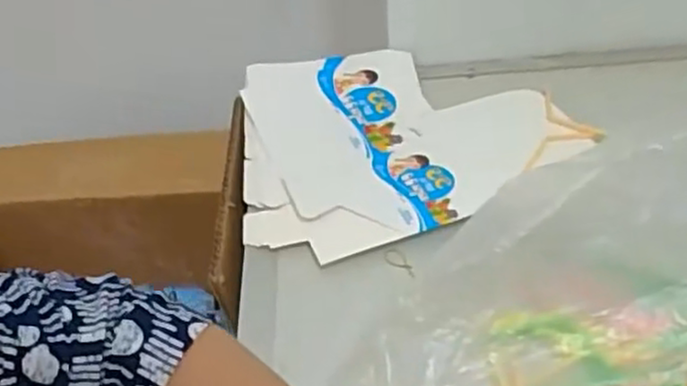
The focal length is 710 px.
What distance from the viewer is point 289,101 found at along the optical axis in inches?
26.84

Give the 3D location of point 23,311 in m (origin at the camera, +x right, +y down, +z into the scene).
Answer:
(-0.127, 0.047, 0.282)

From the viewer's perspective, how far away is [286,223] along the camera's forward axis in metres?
0.553

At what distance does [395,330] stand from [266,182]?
228 mm

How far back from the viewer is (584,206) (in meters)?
0.390

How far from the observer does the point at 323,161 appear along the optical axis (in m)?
0.607

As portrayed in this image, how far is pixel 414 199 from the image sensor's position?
559mm

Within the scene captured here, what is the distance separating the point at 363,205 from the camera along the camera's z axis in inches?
21.87

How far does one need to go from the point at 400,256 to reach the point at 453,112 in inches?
7.12

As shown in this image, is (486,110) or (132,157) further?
(132,157)

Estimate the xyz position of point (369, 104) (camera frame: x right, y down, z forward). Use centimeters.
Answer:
(2.4, -8.3, 66.5)

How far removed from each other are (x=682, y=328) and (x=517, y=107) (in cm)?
29.3

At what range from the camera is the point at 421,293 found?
39.8 cm

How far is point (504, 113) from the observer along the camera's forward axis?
64.5cm

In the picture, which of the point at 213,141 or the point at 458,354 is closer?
the point at 458,354

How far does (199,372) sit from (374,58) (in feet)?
1.562

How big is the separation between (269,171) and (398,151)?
112 millimetres

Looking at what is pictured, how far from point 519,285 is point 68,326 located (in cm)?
23.8

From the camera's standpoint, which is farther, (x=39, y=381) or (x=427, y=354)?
(x=427, y=354)

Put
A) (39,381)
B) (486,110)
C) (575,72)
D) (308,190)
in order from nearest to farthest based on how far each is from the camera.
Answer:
1. (39,381)
2. (308,190)
3. (486,110)
4. (575,72)

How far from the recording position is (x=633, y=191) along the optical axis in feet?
1.284

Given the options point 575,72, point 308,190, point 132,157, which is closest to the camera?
point 308,190

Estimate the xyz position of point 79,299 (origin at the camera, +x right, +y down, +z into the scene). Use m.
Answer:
(-0.115, 0.046, 0.309)
